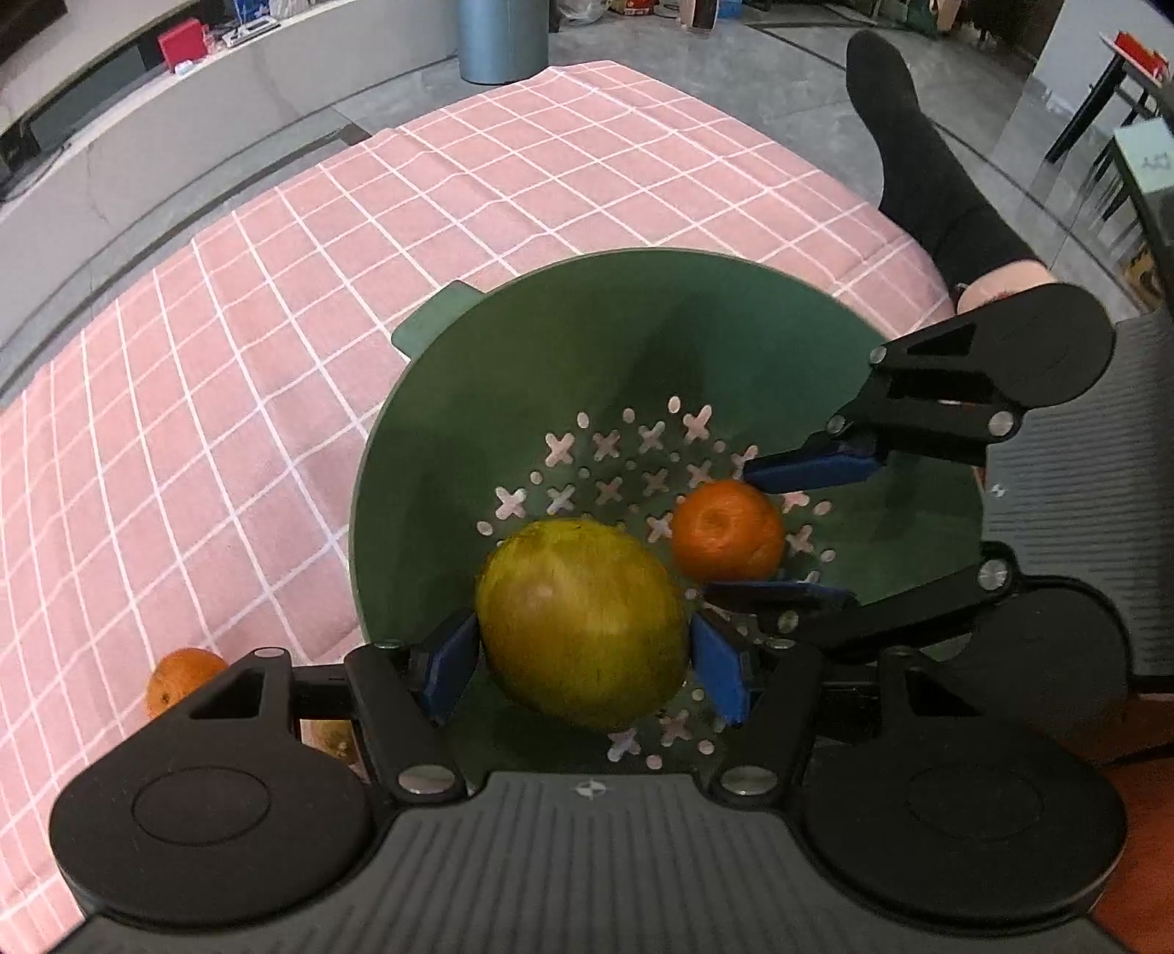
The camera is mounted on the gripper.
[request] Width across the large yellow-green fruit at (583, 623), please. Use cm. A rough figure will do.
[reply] 5 centimetres
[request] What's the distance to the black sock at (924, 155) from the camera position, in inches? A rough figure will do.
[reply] 11 inches
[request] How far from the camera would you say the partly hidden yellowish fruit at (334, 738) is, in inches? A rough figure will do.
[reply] 6 inches
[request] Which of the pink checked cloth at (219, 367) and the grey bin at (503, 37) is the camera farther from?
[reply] the grey bin
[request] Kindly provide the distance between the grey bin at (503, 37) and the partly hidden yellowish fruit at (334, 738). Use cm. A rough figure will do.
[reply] 147 centimetres
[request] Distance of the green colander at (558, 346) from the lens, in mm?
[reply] 201 millimetres
